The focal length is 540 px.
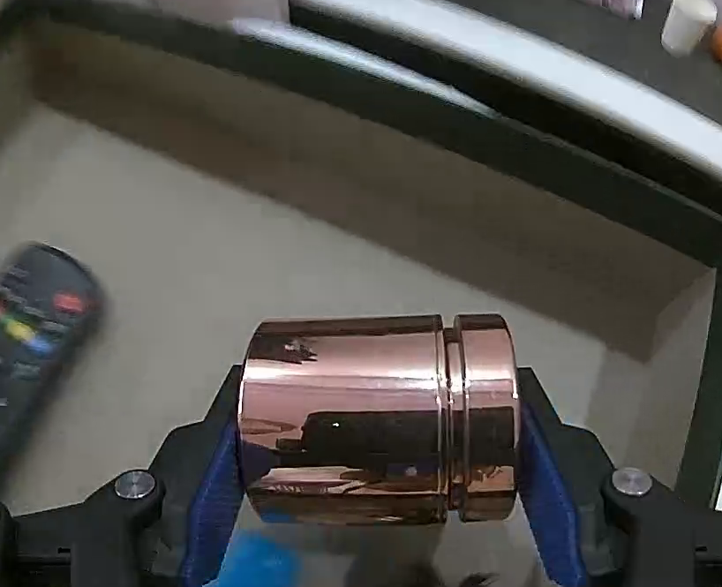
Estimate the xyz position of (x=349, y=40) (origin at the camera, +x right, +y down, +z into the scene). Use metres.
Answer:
(-0.019, -0.360, 0.718)

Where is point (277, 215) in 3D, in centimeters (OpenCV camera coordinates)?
(-2.8, -2.6, 18.3)

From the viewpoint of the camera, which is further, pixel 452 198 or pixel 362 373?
pixel 452 198

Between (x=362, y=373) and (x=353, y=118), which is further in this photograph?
(x=353, y=118)

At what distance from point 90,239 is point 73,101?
0.07m

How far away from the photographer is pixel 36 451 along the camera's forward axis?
5.80 inches

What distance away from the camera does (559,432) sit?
0.09 metres

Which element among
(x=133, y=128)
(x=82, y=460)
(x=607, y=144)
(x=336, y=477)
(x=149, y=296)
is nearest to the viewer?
(x=336, y=477)

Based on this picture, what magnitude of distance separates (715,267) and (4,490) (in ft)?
0.74

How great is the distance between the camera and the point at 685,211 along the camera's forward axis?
0.418 feet

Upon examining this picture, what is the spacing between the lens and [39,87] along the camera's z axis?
19.9 cm

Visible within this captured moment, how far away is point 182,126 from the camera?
188 mm

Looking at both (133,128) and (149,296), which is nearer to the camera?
(149,296)

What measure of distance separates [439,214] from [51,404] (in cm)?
14.0

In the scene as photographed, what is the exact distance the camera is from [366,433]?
9.8 centimetres

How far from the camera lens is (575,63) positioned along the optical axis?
64.1cm

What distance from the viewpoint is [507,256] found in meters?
0.17

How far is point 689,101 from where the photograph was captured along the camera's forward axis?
0.63 metres

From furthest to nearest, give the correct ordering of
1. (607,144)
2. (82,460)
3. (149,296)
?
1. (607,144)
2. (149,296)
3. (82,460)

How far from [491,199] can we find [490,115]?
2.7 cm

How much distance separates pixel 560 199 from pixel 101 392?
15.0 cm

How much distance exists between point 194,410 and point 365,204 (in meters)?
0.09

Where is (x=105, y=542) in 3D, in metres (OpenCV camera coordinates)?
(-0.036, 0.036, 0.066)
